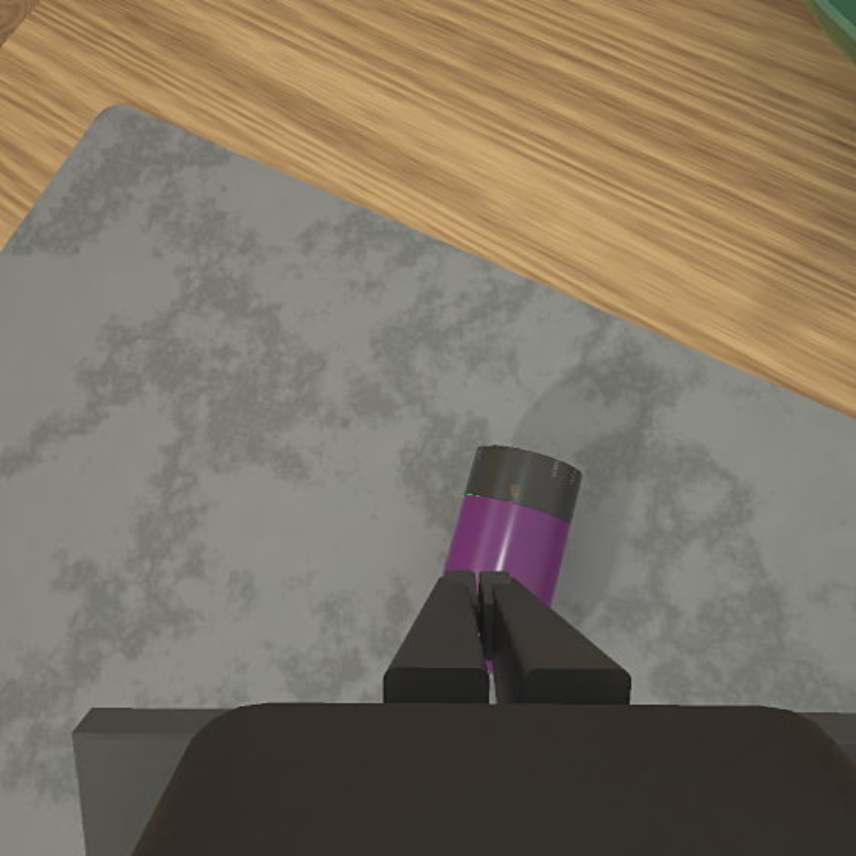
lateral offset of point (385, 173) from the gripper fingers? No need to be exact. left 1 inch
After a 0.9 inches push forward along its pointing axis, is the end effector still shy of the battery? yes
Is point (474, 92) beyond where the jaws end up after a 10 inches advance along their pointing direction? no
How far are the gripper fingertips from point (272, 465)? No need to be exact. 5 inches
